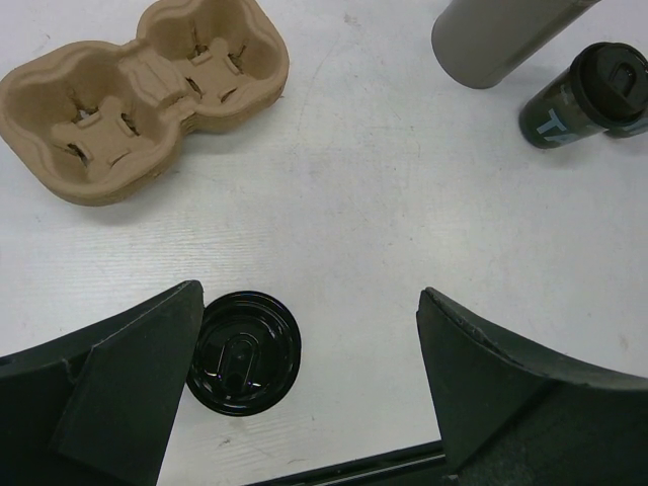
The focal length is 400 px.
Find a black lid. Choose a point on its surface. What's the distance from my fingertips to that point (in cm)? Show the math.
Where the fingertips would meet: at (308, 293), depth ~ 14.9 cm
Black lid: at (244, 370), depth ~ 31.1 cm
Ahead = object depth - fingertip depth = 31.1 - 14.9 = 16.2 cm
Right of the fingertips ~ -5.5 cm
Down from the fingertips ~ 7.9 cm
Total distance = sqrt(ahead**2 + right**2 + down**2) = sqrt(16.2**2 + (-5.5)**2 + 7.9**2) = 18.8 cm
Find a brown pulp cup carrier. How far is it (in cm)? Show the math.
Location: (97, 115)
Edges: (20, 158), (275, 30)
Size in the image = sqrt((275 - 20)**2 + (158 - 30)**2) = 285 px
Actual size ~ 21.2 cm
Depth = focal length * actual size / size in the image = 400 * 21.2 / 285 = 29.8 cm
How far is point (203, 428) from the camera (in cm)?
32.1
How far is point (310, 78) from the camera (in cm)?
40.3
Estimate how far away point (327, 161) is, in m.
0.392
